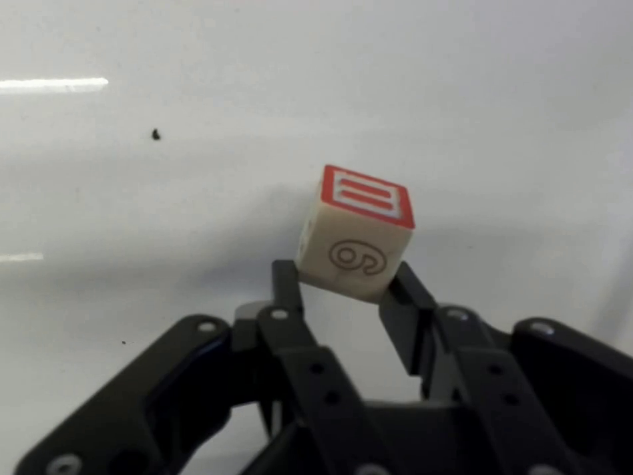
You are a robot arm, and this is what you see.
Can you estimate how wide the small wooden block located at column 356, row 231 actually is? around 1.2 inches
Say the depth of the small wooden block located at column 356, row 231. around 5.6 inches
